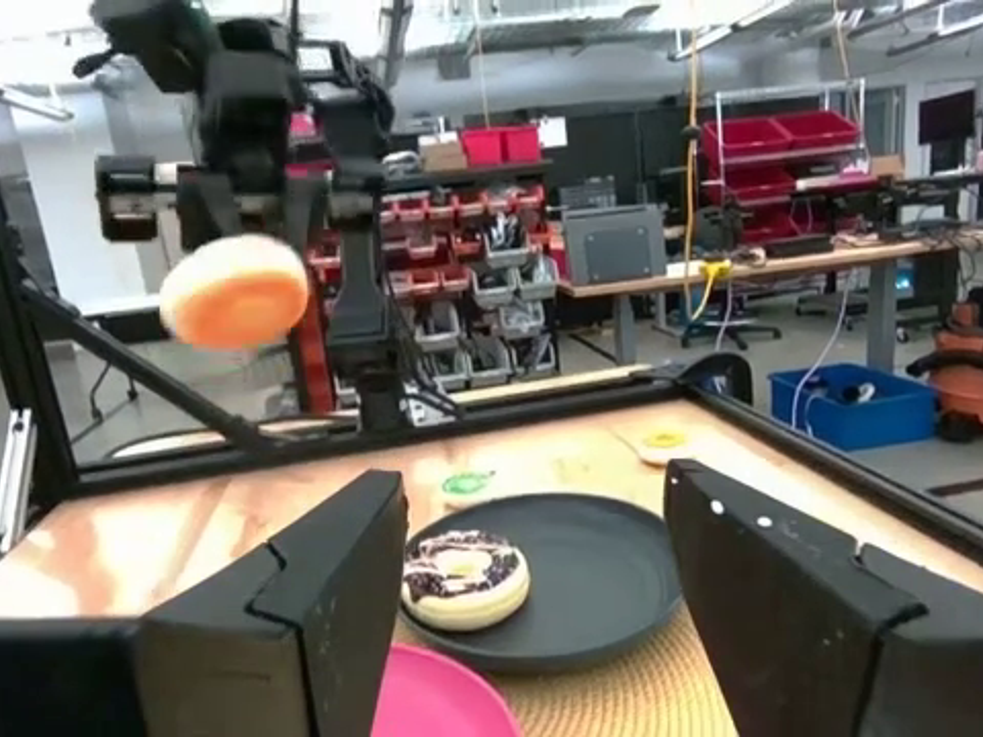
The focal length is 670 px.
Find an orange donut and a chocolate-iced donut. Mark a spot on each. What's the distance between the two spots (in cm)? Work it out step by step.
Orange donut: at (236, 289), depth: about 35.7 cm
Chocolate-iced donut: at (463, 566), depth: about 41.9 cm
Gap across the image: about 20.6 cm
Depth gap = 41.9 - 35.7 = 6.2 cm
Total distance = sqrt(gap across the image^2 + depth gap^2) = sqrt(20.6^2 + 6.2^2) = 21.5 cm
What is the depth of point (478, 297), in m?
2.29
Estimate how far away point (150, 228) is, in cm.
42.5
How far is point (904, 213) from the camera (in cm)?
335.7
